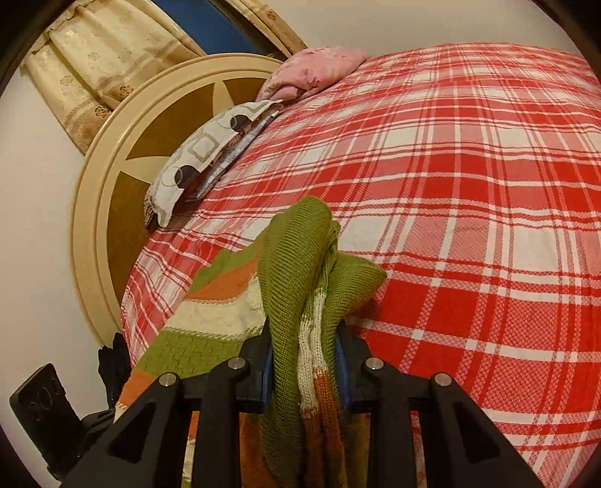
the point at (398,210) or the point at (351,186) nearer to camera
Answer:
point at (398,210)
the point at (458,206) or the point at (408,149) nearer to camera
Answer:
point at (458,206)
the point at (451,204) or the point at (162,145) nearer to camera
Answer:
point at (451,204)
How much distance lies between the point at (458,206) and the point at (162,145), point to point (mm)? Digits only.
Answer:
890
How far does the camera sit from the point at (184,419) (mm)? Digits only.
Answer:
57
